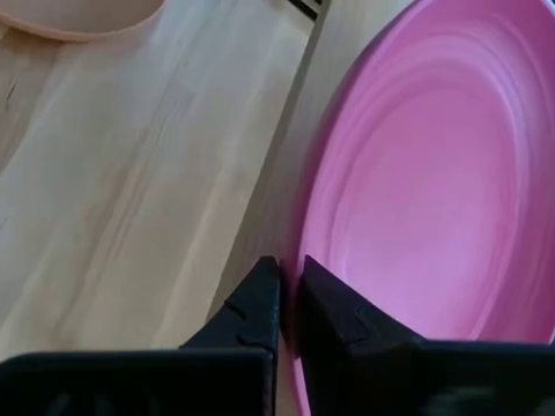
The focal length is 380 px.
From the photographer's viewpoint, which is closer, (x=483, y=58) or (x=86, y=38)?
(x=483, y=58)

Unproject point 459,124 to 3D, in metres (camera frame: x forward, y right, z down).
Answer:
(0.150, 0.070, -0.032)

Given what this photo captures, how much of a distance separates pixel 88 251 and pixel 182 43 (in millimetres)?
194

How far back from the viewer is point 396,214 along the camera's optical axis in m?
0.140

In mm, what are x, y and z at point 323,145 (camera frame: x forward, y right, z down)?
(95, 11, -16)

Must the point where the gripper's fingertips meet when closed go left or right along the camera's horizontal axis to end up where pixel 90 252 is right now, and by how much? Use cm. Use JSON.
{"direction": "left", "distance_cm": 13.0}

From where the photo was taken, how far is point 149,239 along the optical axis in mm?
271

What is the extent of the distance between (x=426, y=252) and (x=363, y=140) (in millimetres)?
57

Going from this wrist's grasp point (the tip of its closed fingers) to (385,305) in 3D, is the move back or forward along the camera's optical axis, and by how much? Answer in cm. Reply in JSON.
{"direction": "forward", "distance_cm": 3.6}

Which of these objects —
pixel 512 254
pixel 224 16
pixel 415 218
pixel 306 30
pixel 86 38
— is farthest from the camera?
pixel 306 30

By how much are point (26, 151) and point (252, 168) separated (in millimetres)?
176

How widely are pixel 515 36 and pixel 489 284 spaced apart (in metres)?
0.104

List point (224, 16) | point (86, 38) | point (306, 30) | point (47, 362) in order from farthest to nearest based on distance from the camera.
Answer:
point (306, 30)
point (224, 16)
point (86, 38)
point (47, 362)

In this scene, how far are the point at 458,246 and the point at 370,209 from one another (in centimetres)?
5.4

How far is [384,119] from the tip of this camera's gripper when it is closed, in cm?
6.1

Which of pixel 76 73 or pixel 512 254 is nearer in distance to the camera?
pixel 512 254

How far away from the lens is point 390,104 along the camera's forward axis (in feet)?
0.414

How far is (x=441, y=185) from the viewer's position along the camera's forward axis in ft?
0.494

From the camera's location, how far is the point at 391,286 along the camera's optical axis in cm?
14.5

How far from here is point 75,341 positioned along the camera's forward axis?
0.757ft

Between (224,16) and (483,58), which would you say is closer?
(483,58)

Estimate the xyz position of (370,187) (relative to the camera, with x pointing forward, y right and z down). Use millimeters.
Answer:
(131, 31, -7)

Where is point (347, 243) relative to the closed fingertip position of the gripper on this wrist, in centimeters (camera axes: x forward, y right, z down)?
(2.0, 2.1, -0.7)

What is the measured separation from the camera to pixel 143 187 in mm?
276

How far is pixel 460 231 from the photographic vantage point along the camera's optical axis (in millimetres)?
161

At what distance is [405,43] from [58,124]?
0.234m

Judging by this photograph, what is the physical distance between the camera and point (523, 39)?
0.494ft
